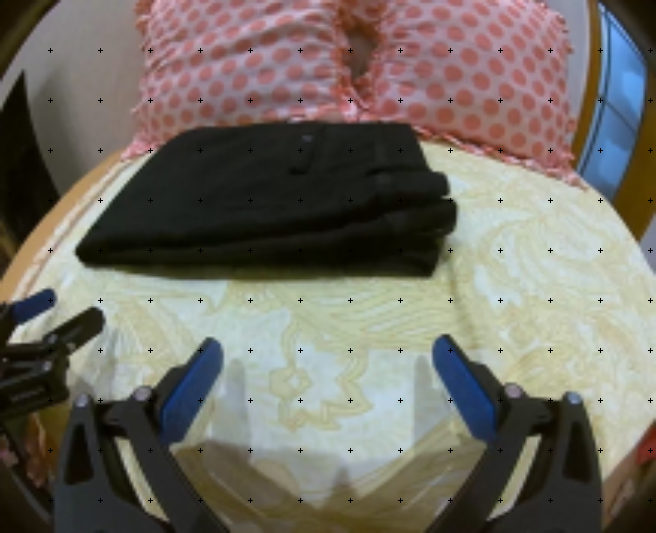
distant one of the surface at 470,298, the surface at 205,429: the surface at 470,298
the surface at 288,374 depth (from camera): 114 mm
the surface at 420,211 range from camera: 138 mm
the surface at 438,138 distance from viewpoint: 318 mm
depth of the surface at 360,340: 125 mm
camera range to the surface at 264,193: 176 mm
